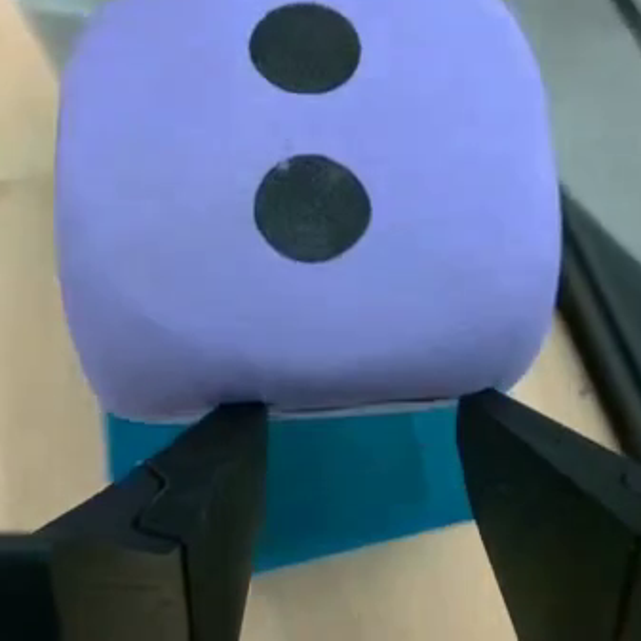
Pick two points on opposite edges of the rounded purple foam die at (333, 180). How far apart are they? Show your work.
Real span ≈ 8.0 cm
Endpoints: (57, 195), (553, 169)
Span in pixels = √((553 - 57)² + (195 - 169)²) = 497 px
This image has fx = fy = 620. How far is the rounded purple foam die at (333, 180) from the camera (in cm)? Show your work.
Depth = focal length × real span / span in pixels = 620 × 8.0 / 497 = 10.0 cm
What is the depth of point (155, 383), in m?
0.099
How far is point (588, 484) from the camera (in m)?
0.067
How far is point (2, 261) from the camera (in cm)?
31.0
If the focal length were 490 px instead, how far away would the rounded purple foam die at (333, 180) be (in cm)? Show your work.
Depth = focal length × real span / span in pixels = 490 × 8.0 / 497 = 7.9 cm
